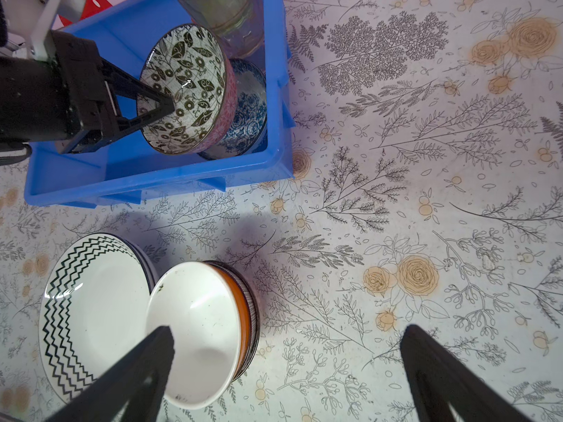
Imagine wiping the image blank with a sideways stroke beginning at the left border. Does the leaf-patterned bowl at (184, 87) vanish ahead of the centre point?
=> Yes.
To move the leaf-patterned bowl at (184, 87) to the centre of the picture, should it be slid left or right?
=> Right.
